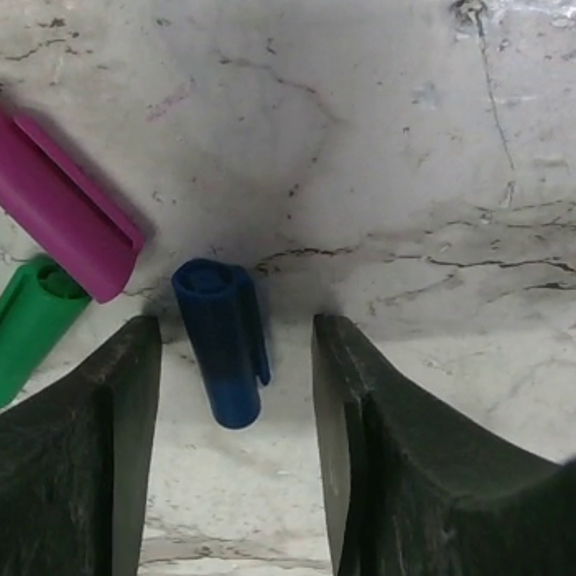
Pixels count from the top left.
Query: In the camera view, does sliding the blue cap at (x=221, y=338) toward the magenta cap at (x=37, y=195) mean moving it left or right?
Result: left
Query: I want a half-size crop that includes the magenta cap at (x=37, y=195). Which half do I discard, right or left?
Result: right
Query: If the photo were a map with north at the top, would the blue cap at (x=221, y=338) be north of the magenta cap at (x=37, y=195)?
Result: no
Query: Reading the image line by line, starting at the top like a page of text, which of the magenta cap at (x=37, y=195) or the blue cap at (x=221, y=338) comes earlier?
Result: the magenta cap
